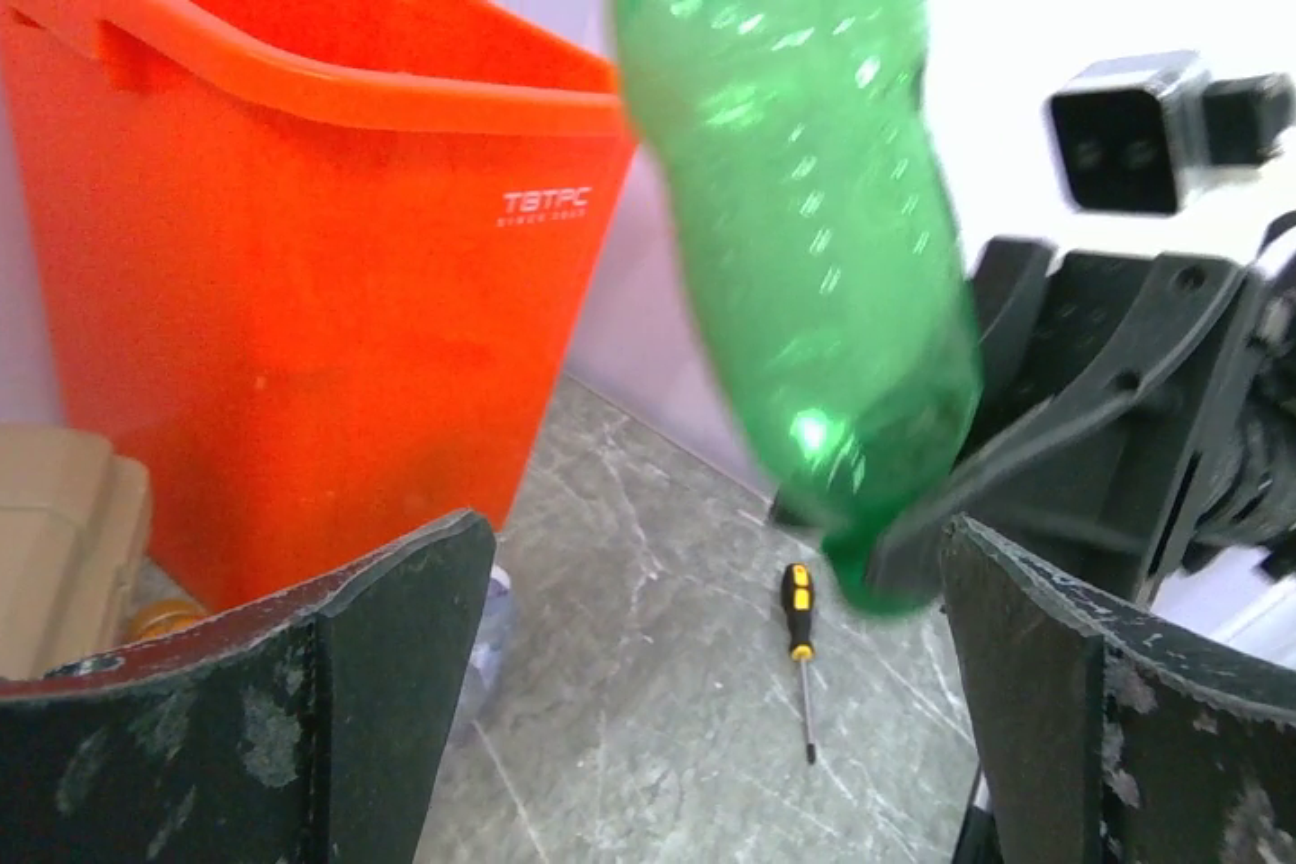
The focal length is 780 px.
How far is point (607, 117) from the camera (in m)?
0.44
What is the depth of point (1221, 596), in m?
0.73
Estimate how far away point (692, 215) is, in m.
0.15
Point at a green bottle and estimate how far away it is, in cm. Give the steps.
Position in the image: (771, 85)
Endpoints: (693, 316), (963, 273)
Size in pixels = √((963 − 693)² + (316 − 273)²) = 273 px
Real size ≈ 5.5 cm
Distance from the camera = focal length × real size ÷ size in pixels = 780 × 5.5 ÷ 273 = 15.7 cm
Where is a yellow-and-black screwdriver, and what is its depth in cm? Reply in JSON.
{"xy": [796, 593], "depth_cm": 70.8}
